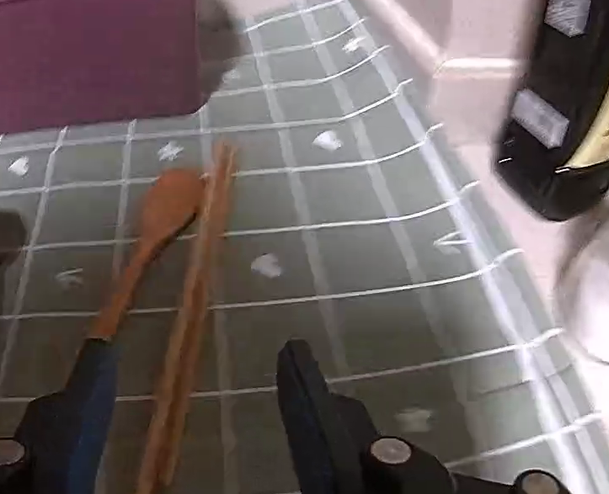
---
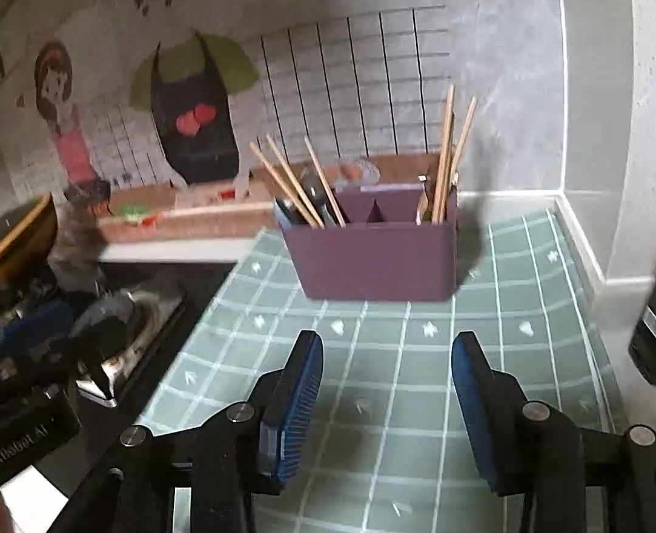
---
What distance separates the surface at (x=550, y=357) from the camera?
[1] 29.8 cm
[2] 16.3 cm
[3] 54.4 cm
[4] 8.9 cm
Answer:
[1]
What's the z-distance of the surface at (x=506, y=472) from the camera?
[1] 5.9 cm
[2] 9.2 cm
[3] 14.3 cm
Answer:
[1]
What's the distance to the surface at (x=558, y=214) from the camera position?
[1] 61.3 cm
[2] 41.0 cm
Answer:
[2]
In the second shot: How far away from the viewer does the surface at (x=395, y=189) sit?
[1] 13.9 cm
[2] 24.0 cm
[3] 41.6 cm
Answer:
[3]
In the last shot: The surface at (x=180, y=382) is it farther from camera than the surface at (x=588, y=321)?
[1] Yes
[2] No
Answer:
[1]
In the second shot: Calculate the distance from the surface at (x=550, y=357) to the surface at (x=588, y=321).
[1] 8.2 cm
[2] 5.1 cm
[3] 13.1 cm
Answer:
[2]
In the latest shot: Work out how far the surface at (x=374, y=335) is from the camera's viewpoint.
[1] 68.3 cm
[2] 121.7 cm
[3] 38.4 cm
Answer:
[3]
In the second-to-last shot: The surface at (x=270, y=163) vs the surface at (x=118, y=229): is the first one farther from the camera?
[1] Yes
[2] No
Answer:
[1]
